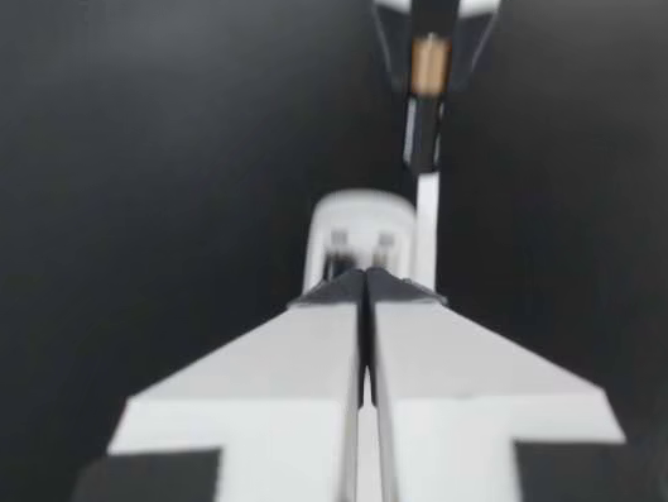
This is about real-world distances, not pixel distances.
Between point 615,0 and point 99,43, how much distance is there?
283 millimetres

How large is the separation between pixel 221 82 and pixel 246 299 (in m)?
0.127

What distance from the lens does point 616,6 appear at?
0.438 metres

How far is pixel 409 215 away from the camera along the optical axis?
358mm

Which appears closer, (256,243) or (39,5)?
(256,243)

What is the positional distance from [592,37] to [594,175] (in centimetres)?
9.2

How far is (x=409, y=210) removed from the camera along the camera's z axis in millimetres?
363

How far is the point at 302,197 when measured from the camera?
379 mm

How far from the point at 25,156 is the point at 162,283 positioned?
0.338 ft

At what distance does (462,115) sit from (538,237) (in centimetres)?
7.8

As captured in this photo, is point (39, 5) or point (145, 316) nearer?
point (145, 316)

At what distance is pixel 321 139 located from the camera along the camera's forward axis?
0.396m

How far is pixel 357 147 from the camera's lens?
393mm

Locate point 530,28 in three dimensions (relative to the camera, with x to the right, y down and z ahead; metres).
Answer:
(0.107, -0.121, 0.431)

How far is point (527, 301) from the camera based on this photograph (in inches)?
13.60

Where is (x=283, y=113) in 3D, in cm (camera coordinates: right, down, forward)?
(-2.5, -6.9, 40.6)

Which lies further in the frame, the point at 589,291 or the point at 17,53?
the point at 17,53

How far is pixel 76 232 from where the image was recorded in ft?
1.226

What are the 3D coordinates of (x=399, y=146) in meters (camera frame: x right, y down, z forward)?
(0.032, -0.051, 0.392)

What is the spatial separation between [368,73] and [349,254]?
12.0cm

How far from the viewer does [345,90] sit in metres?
0.412
